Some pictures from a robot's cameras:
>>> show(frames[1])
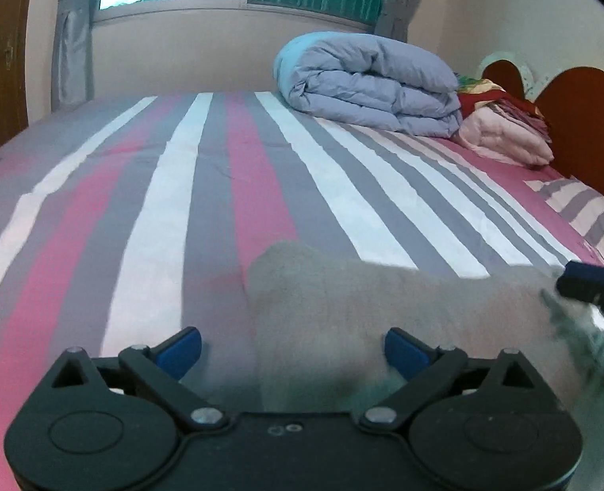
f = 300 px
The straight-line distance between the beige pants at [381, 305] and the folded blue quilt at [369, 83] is 73.5 cm.
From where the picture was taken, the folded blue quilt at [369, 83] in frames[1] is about 70.9 cm away.
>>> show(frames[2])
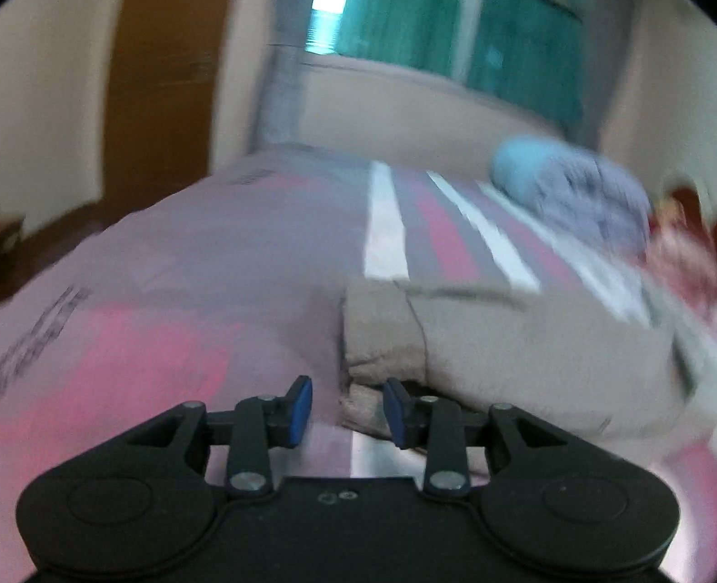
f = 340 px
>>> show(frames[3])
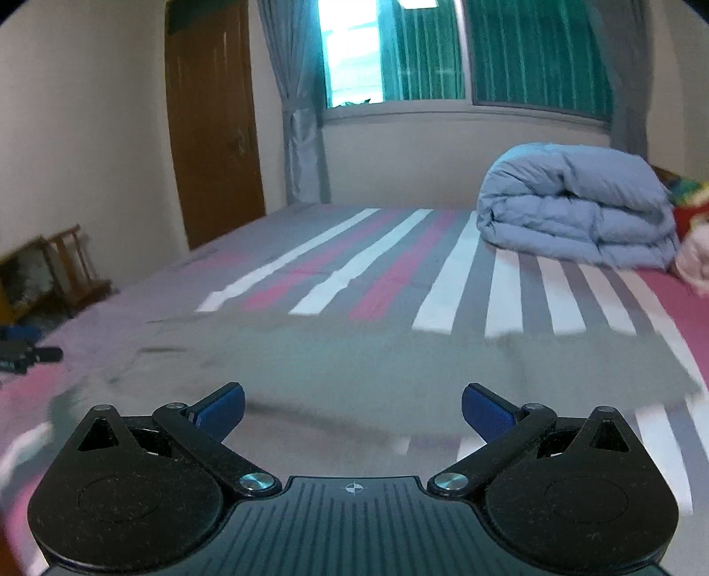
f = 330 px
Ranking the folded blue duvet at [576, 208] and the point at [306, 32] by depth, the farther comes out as the point at [306, 32].
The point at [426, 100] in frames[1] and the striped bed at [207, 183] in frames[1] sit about 75.6 cm from each other.
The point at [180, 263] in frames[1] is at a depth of 19.3 cm.
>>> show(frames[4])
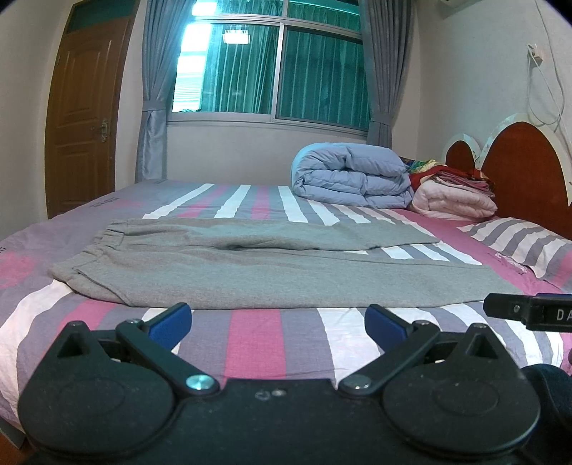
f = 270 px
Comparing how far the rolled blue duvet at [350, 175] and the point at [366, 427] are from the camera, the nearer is the point at [366, 427].
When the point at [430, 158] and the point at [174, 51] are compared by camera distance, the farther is the point at [430, 158].
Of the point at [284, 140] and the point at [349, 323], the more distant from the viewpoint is the point at [284, 140].
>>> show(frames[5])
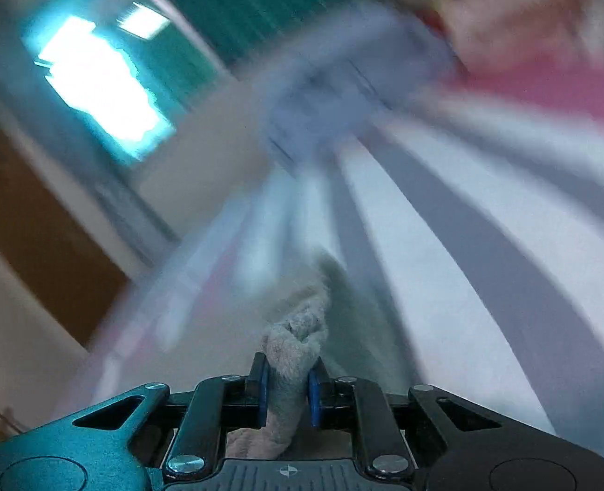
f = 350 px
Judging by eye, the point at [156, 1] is 146.0 cm from the camera.
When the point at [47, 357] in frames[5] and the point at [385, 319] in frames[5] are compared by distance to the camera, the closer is the point at [385, 319] in frames[5].
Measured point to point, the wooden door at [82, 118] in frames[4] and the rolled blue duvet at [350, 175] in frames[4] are 211.3 cm apart.
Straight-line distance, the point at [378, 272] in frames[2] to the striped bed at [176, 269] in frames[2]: 24.3 cm.
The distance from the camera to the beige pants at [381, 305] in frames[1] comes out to 17.0 cm.
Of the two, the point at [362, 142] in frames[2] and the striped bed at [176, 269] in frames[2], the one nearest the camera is the striped bed at [176, 269] in frames[2].
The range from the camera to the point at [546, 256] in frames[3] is 67.4 cm.
